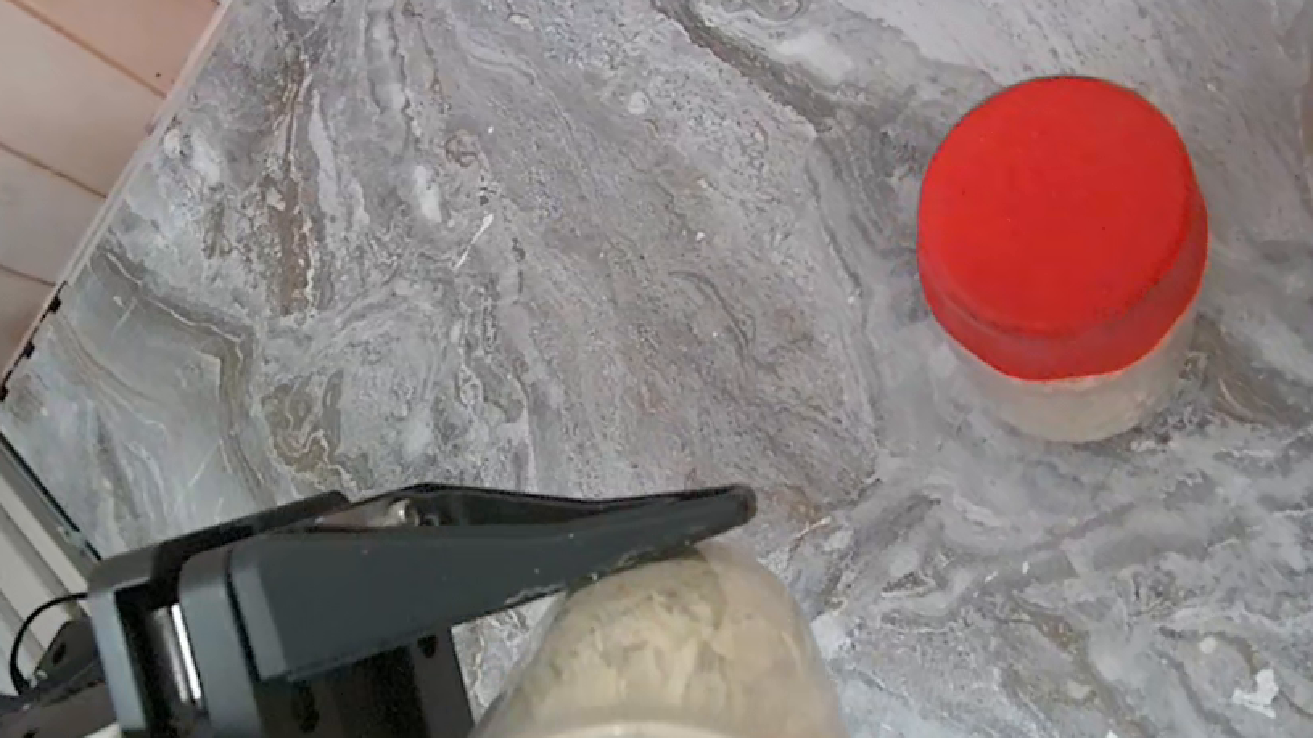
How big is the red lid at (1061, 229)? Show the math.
Physical size ≈ 6.7 cm
Edge pixels: (917, 229), (1205, 229)
Apparent size = 1205 - 917 = 288 px
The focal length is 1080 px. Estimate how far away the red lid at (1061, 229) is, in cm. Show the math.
Distance = focal length · physical size / apparent size = 1080 · 6.7 / 288 = 25.1 cm
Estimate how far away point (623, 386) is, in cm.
45.3
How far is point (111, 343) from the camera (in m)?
0.584
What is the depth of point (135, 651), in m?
0.177
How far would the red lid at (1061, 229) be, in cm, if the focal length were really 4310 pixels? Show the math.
Distance = focal length · physical size / apparent size = 4310 · 6.7 / 288 = 100.3 cm
